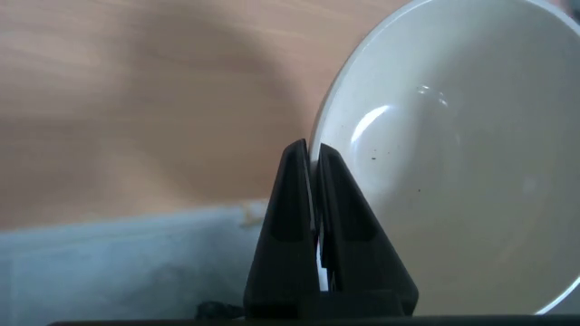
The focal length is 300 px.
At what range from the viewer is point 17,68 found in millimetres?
143

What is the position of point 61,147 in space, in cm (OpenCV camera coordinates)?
(-11.1, -0.9, 14.2)

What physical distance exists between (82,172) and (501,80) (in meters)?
0.225

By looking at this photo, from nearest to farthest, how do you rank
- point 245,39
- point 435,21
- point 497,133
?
point 435,21 < point 497,133 < point 245,39

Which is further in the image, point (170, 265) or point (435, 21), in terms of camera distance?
point (170, 265)

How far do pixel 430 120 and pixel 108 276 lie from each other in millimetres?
861

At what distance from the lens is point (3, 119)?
13.4 centimetres

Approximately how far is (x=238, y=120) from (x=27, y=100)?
0.354 feet

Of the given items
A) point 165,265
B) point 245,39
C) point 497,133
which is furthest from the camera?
point 165,265

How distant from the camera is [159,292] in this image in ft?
2.634

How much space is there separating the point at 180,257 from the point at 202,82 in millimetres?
772

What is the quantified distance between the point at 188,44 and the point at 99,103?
71mm

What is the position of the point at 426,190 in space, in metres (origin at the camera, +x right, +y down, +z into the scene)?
(0.084, 0.015, 0.179)

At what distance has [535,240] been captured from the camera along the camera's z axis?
0.507ft

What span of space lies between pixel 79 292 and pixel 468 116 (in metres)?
0.901

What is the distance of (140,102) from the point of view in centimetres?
16.6

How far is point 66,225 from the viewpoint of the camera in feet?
0.444

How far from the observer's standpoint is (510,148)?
0.170m

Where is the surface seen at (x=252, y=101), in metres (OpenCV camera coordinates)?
(-0.026, -0.045, 0.206)

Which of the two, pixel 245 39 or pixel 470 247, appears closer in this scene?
pixel 470 247

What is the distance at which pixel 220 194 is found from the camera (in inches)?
6.78

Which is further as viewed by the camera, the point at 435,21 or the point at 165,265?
the point at 165,265

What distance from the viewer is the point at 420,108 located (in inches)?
6.78
